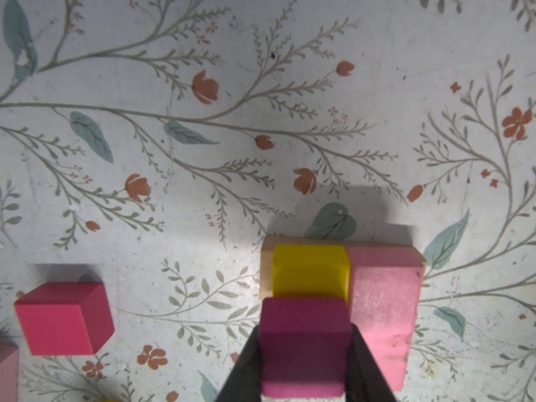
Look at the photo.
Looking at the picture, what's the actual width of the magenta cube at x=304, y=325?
2.9 centimetres

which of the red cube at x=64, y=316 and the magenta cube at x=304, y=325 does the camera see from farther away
the red cube

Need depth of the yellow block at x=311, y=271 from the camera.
9.4 centimetres

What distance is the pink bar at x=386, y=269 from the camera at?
9.4 centimetres

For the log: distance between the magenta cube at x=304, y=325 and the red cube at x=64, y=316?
11.7 centimetres

